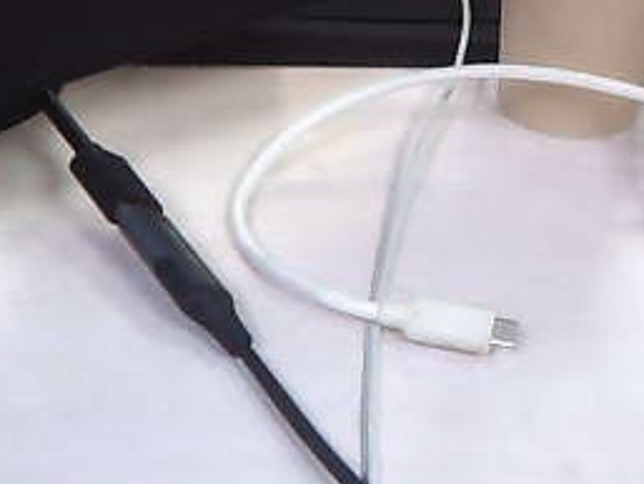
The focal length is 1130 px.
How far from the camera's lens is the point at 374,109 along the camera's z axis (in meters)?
0.430

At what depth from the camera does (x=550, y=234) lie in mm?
369

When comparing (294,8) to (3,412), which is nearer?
(3,412)

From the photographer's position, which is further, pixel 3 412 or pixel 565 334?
pixel 565 334

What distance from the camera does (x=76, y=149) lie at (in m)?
0.358

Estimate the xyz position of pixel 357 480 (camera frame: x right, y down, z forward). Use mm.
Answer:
(8, 57, 275)

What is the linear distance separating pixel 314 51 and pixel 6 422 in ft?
0.721

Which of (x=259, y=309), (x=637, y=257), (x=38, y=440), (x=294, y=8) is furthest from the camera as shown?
(x=294, y=8)

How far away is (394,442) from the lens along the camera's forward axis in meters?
0.292

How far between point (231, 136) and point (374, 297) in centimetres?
10.2

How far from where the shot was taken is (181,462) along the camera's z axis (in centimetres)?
28.4

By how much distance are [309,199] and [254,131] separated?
4.9 centimetres

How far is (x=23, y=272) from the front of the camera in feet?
1.124

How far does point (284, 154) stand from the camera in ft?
1.321

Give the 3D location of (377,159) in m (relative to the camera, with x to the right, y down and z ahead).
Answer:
(0.020, -0.029, 0.402)

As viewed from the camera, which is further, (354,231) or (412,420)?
(354,231)

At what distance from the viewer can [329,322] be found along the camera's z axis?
329mm

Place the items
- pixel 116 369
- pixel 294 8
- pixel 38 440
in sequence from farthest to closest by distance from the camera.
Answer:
pixel 294 8 > pixel 116 369 > pixel 38 440

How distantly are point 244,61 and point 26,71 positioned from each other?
0.430 ft

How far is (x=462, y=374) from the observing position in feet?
1.028

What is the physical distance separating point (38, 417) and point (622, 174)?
219 mm

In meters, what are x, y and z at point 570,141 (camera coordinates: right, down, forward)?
(0.091, -0.037, 0.417)

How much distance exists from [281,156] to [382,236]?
0.058m
